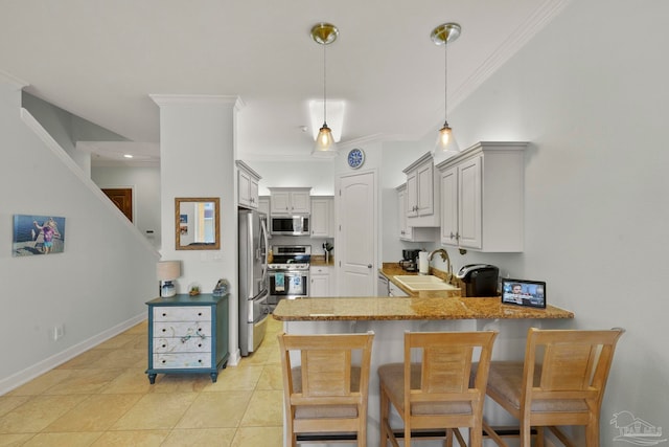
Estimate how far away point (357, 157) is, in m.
4.656
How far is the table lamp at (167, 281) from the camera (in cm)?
294.3
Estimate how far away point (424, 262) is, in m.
3.617
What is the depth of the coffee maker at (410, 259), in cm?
409.4
